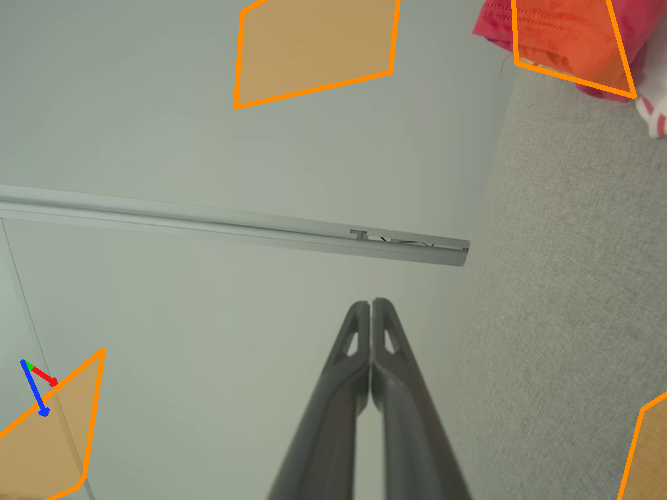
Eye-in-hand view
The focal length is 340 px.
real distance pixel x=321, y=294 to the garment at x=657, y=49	687 mm.
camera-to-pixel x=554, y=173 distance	247 mm.
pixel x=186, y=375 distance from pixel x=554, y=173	913 mm.
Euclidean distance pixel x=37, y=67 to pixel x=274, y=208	485 mm.
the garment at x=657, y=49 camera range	165 mm.
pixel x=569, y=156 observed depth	230 mm.
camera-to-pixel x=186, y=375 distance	884 mm.
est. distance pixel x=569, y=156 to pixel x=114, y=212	803 mm.
